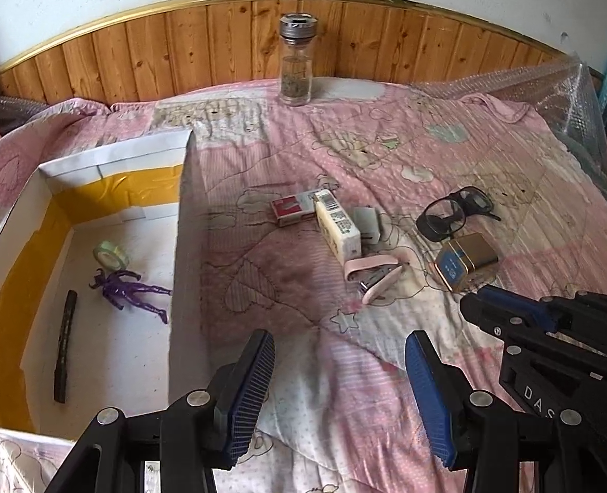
Question: Compute the depth of the white box seen at (80, 266) in camera coordinates. Answer in metres.
Answer: 0.343 meters, roughly.

Question: Looking at this photo, what's the depth of the quilt seen at (319, 463), in metres?
Answer: Its depth is about 0.222 meters.

Question: What's the camera-distance offset of the spot at (474, 159) beyond the spot at (525, 415), in metres?
Answer: My estimate is 0.446 meters.

Question: Can you measure the white box seen at (80, 266) to the quilt seen at (319, 463), in metres?
Answer: approx 0.361 meters

Question: I need the actual distance from the spot at (192, 264) to the spot at (525, 415), not the on-screen one. Answer in metres.
Answer: Roughly 0.251 meters.

